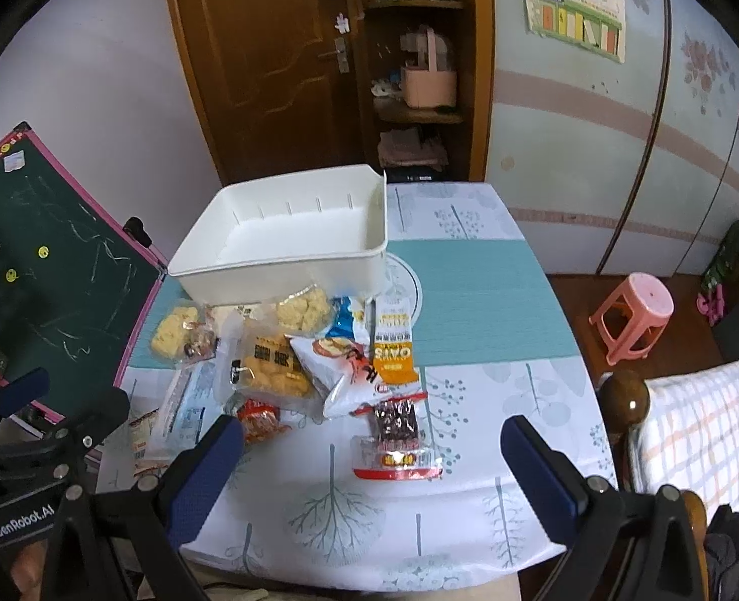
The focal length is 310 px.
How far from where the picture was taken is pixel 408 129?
4.358 feet

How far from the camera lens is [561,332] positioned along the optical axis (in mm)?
342

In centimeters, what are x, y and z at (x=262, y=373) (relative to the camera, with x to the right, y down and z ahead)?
(-10.4, 6.9, 27.7)

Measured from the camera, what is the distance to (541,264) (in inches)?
49.19

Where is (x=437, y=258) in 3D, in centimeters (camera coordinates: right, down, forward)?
(10.0, -6.3, 44.9)

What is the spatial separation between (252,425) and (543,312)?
1.242 ft

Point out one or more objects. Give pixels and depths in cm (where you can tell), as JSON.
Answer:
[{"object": "red-trimmed clear packet", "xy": [396, 449]}, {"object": "orange oat bar", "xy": [394, 348], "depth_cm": 33.0}]

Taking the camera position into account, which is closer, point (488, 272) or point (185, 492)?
point (185, 492)

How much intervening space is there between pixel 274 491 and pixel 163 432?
142 millimetres

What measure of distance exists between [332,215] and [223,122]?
132.0 centimetres

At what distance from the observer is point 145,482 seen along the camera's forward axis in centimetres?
5.8

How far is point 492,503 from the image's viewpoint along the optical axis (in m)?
0.224

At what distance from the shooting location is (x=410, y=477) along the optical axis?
25.2 cm

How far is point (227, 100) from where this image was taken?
47.91 inches

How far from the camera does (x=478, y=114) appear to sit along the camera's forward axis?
77.1 centimetres

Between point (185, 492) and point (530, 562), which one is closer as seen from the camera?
point (185, 492)

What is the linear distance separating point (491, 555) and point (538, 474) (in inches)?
8.50

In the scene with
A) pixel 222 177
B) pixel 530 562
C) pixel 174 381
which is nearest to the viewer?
pixel 530 562
